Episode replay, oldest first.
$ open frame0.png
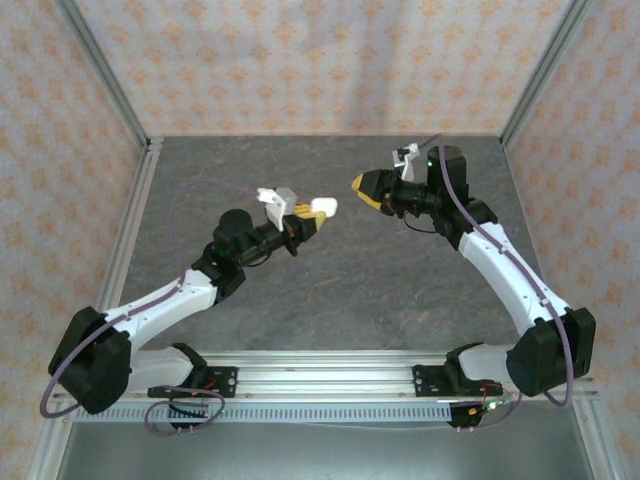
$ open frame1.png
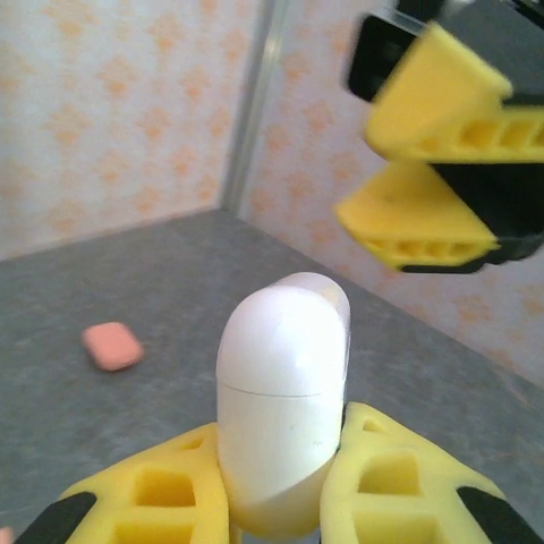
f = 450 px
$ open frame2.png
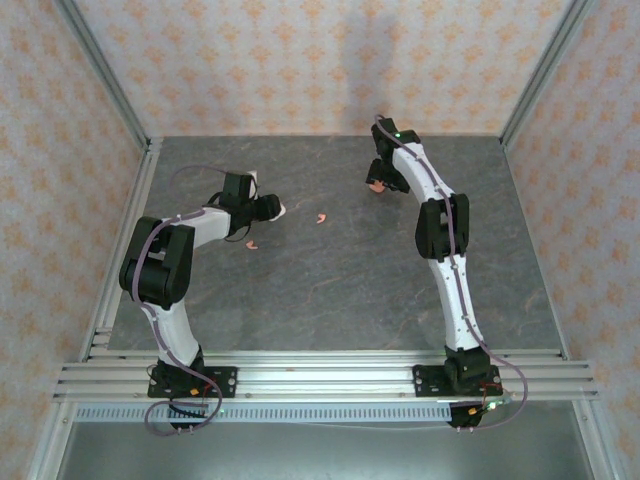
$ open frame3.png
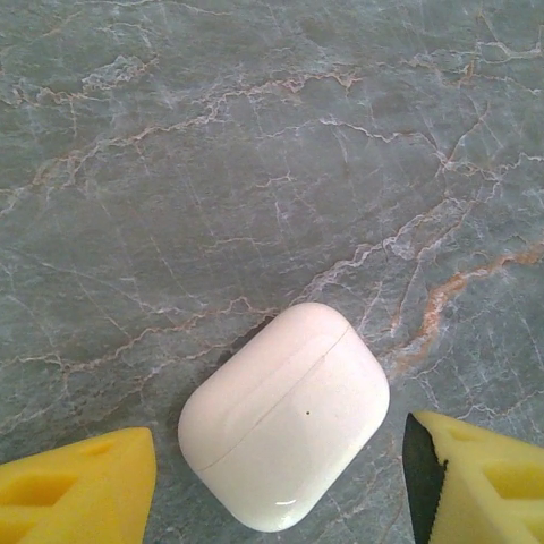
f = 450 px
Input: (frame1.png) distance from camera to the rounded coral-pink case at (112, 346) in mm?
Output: 446 millimeters
